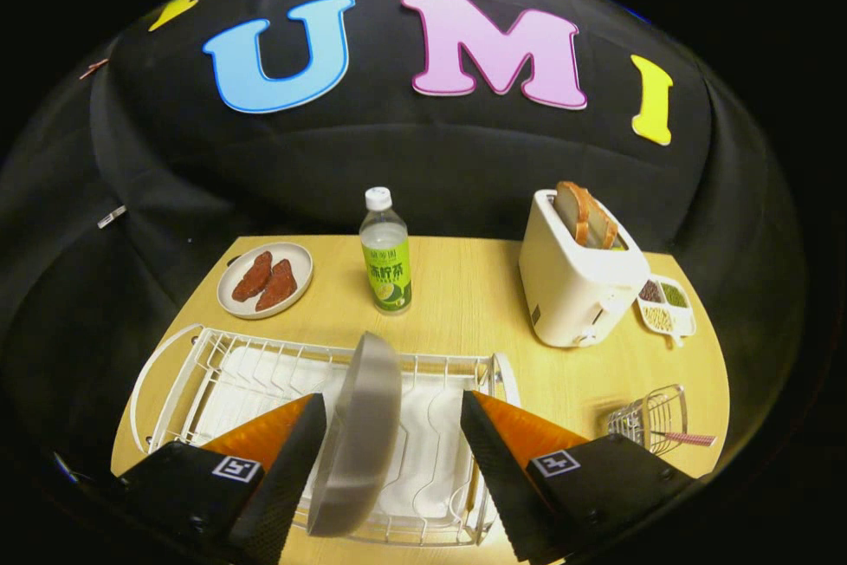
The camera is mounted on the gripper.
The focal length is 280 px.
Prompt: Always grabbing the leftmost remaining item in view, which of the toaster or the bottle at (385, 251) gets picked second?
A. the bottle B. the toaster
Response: B

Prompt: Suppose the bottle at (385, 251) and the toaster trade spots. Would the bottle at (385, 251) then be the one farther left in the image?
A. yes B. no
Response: B

